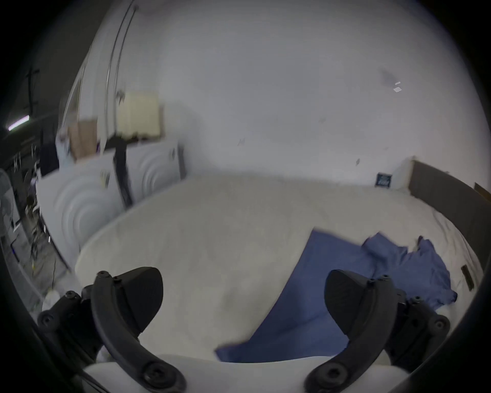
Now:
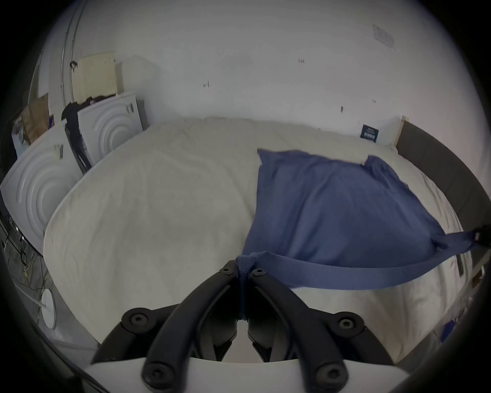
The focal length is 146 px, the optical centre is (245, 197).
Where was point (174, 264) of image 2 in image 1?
[237, 293]
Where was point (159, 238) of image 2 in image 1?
[222, 275]
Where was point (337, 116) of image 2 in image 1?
[353, 168]
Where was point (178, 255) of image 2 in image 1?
[239, 287]
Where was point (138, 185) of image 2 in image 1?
[194, 232]
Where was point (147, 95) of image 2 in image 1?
[187, 141]
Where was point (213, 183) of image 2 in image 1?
[259, 238]
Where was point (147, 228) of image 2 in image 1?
[211, 267]
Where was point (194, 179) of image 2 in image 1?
[243, 233]
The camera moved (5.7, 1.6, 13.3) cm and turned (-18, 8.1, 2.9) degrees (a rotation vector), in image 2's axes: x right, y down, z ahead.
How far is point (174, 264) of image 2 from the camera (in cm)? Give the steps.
Same point in image 1: (237, 293)
Lens distortion: too large to triangulate
Depth ≈ 19.6 cm
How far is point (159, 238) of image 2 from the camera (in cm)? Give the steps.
Same point in image 1: (222, 275)
Lens distortion: too large to triangulate
Depth ≈ 22.7 cm
